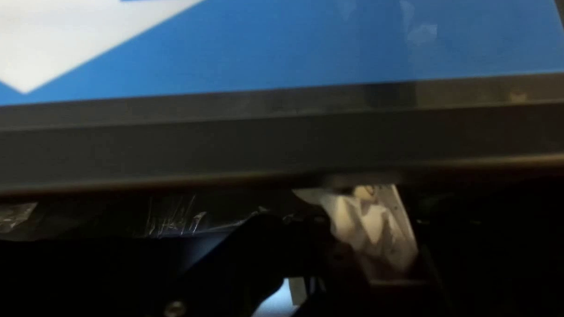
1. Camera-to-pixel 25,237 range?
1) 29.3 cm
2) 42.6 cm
1
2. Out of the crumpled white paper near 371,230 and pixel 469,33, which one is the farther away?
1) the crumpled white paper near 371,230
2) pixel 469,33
1
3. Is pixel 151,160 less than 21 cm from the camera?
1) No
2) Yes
2
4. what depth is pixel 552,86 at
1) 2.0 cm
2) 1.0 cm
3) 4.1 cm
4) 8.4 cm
4
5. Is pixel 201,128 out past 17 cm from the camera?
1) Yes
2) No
2
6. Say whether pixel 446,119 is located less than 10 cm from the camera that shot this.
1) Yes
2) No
1
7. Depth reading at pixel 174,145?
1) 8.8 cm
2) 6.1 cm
1
